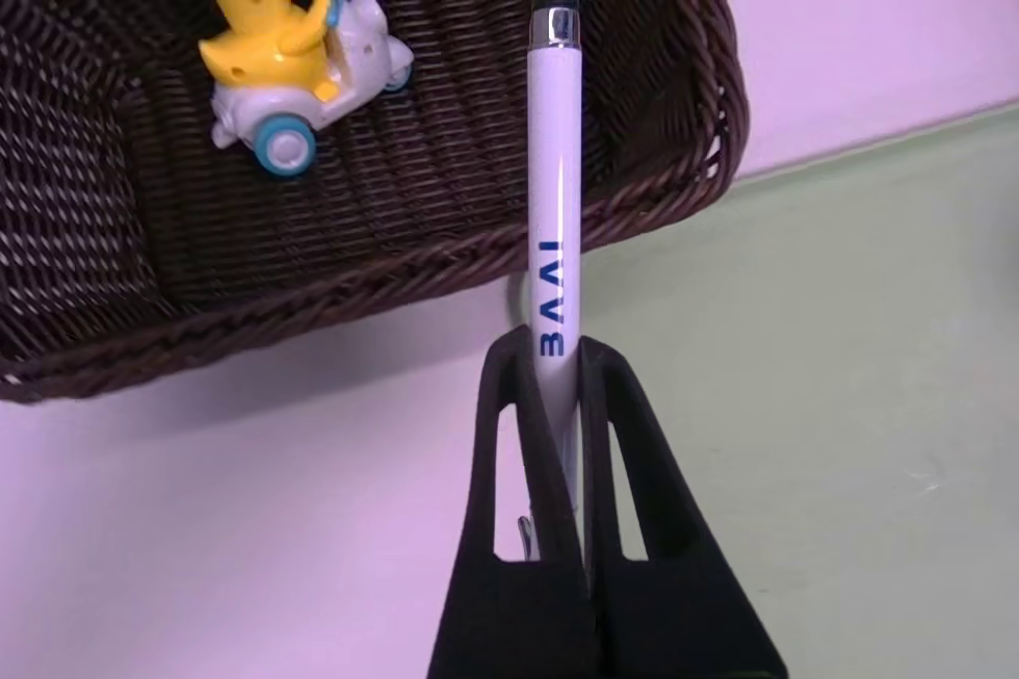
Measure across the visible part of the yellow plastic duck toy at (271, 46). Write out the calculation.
Actual size: about 5.0 cm
Edges: (200, 43), (325, 50)
Size in pixels = sqrt((325 - 200)^2 + (50 - 43)^2) = 125 px
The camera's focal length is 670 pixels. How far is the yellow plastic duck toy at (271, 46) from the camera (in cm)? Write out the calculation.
Distance = focal length * actual size / size in pixels = 670 * 5.0 / 125 = 26.8 cm
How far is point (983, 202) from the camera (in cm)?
29.4
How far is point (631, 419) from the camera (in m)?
0.107
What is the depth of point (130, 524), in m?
0.333
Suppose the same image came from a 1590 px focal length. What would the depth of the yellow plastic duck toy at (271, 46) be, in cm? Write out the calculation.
Distance = focal length * actual size / size in pixels = 1590 * 5.0 / 125 = 63.6 cm
